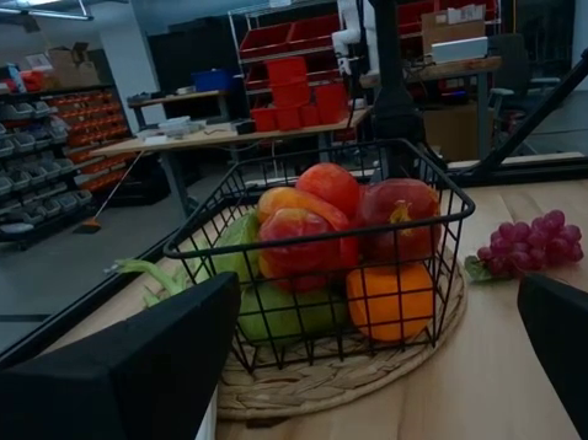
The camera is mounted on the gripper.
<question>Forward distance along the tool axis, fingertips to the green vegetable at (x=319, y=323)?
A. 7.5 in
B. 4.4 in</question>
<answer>A</answer>
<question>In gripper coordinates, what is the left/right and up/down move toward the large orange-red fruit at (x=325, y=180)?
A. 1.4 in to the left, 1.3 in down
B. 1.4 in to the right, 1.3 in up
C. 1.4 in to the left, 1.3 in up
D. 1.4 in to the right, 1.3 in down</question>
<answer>A</answer>
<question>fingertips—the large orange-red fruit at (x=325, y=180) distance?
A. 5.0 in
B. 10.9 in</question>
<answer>B</answer>
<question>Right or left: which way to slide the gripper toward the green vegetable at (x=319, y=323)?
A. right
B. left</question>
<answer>B</answer>
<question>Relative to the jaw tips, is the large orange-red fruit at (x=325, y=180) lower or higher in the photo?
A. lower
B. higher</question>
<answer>B</answer>
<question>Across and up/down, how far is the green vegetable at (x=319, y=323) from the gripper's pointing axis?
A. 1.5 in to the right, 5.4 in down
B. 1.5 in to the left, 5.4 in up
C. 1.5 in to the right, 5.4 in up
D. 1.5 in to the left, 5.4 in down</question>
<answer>D</answer>
